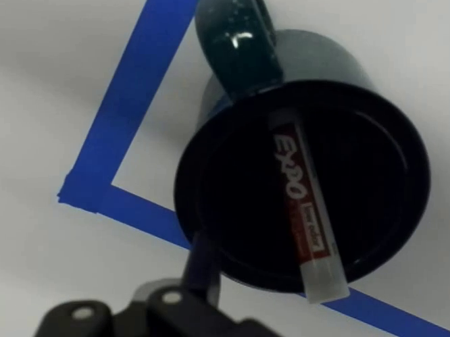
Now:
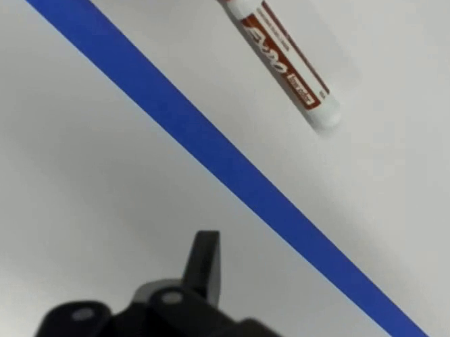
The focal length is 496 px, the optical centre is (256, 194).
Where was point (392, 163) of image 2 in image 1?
out of view
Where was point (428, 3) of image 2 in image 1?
out of view
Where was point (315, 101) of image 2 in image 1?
out of view
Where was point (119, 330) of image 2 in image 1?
on the gripper
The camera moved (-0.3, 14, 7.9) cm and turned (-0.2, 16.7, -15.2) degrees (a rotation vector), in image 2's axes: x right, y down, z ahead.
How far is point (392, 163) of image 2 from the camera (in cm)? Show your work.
Same point in image 1: out of view, so can't triangulate
Depth ≈ 33.3 cm
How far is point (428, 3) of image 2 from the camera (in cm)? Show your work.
Same point in image 1: out of view, so can't triangulate
Depth ≈ 27.5 cm
